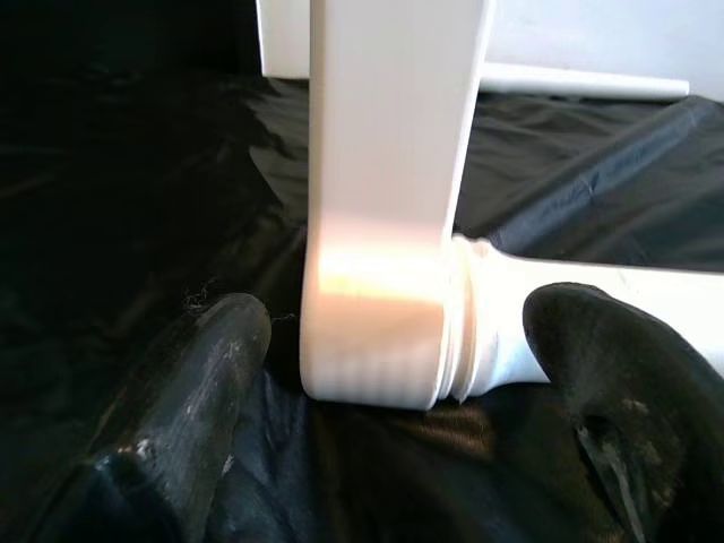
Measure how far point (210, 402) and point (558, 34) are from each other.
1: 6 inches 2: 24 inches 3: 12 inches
2
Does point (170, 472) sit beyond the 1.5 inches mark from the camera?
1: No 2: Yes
2
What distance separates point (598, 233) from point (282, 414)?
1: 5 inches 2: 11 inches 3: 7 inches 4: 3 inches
3
